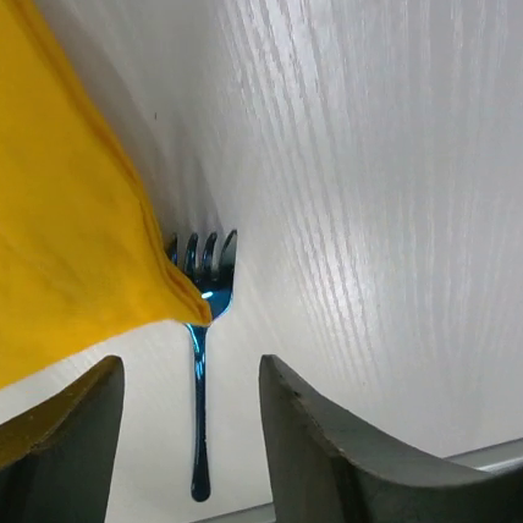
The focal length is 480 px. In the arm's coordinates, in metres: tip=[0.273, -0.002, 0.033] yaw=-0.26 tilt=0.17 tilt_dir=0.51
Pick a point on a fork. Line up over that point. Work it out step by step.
Fork: pixel (210, 280)
Spot straight below the gripper: (183, 323)
Error right in the image ≈ 0.010 m
Error up in the image ≈ 0.014 m
Image right, in the arm's axes = (cos(yaw), sin(yaw)) = (cos(-0.26), sin(-0.26)) = (0.966, -0.257)
Image up, in the arm's axes = (-sin(yaw), cos(yaw)) = (0.257, 0.966)
Move = error right · image right + error up · image up = 0.010 · (0.966, -0.257) + 0.014 · (0.257, 0.966) = (0.013, 0.011) m
Goal = tip + move = (0.273, -0.002) + (0.013, 0.011) = (0.286, 0.009) m
Distance to move = √(0.013² + 0.011²) = 0.017 m
Lined up already (within 0.02 m)? 0.017 < 0.02, so yes
